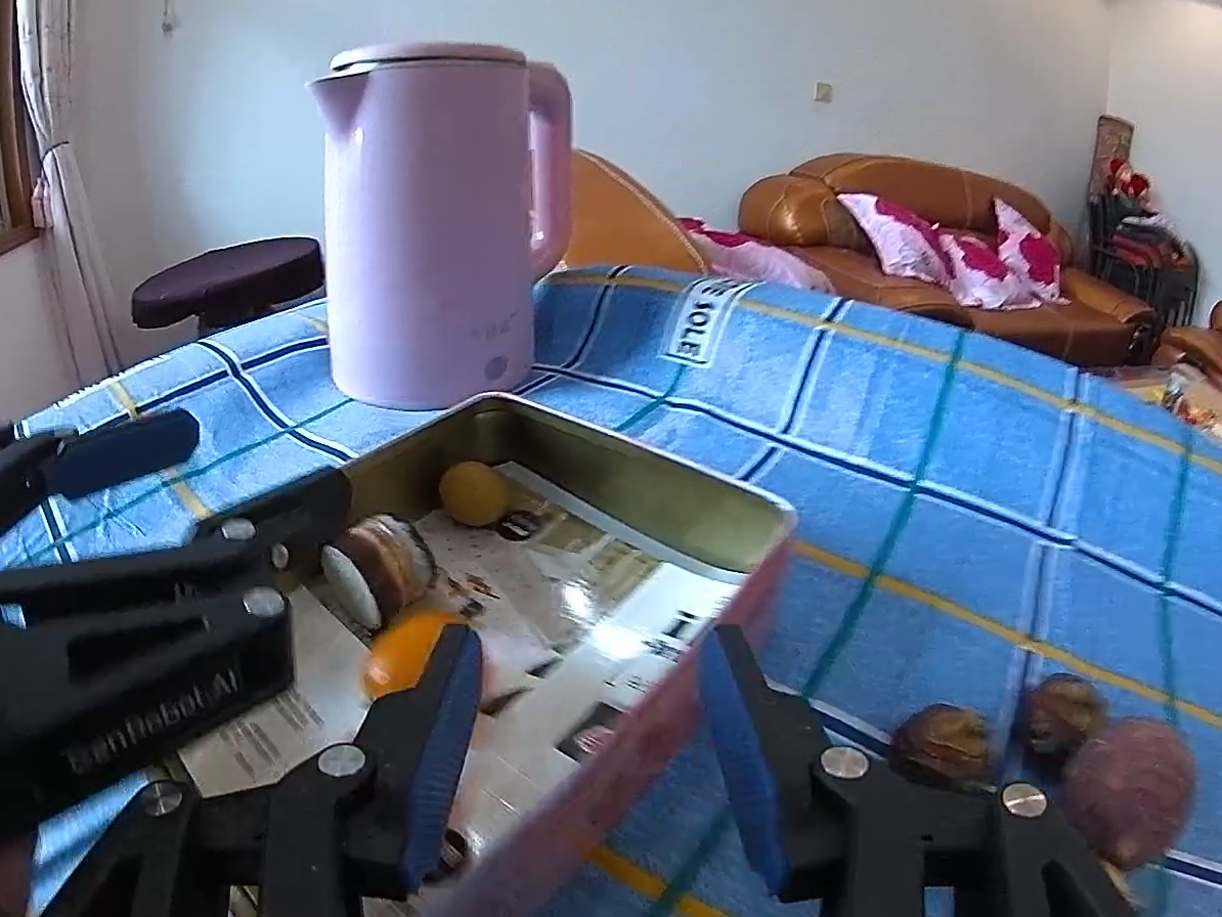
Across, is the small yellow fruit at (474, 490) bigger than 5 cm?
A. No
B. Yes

A

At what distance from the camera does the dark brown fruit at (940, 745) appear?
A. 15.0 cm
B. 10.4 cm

A

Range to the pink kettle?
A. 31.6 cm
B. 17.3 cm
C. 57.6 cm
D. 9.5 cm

A

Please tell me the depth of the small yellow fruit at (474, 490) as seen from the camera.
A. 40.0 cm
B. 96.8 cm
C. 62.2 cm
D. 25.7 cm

D

